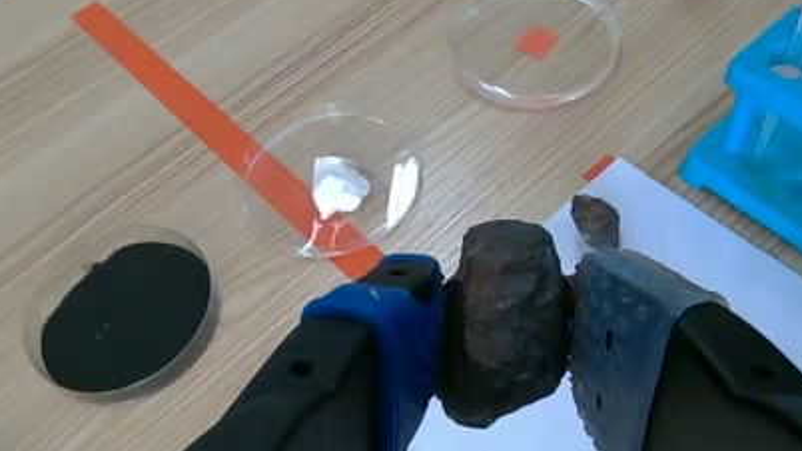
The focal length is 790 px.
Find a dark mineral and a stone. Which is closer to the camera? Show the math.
Dark mineral: pixel (507, 290), depth ≈ 12.1 cm
Stone: pixel (597, 220), depth ≈ 34.0 cm
Depths: 12.1 < 34.0
Answer: dark mineral
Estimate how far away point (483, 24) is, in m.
0.44
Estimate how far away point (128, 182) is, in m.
0.41
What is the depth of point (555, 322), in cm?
12.7
